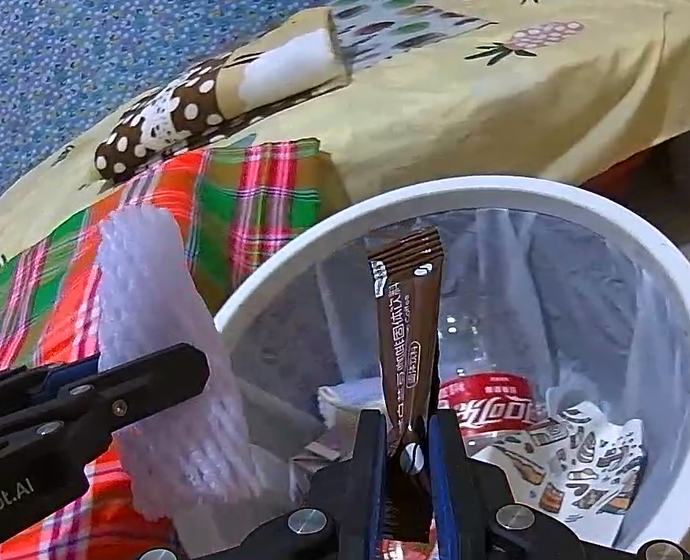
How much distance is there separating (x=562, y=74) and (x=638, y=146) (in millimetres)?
164

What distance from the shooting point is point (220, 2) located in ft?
4.069

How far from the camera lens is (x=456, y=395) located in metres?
0.222

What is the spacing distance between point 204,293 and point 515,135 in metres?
0.425

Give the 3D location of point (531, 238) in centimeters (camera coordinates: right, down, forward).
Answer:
(10.0, -2.4, 24.9)

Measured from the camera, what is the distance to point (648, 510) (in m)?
0.118

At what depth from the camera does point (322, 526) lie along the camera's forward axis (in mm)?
76

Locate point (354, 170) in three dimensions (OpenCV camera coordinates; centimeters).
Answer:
(0.9, -13.0, 56.8)

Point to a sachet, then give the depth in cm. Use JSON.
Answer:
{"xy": [404, 328], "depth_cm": 13.9}

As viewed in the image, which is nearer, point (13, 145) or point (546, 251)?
point (546, 251)

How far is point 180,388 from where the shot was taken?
152 mm

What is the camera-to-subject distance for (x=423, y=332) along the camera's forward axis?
0.135 meters

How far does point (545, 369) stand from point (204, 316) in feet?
0.743

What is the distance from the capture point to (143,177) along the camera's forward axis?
1.610 ft

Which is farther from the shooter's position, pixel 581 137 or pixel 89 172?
pixel 89 172

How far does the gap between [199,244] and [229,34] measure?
1172 millimetres

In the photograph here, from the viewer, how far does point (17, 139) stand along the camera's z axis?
4.219 feet

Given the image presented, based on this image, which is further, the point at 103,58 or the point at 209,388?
the point at 103,58
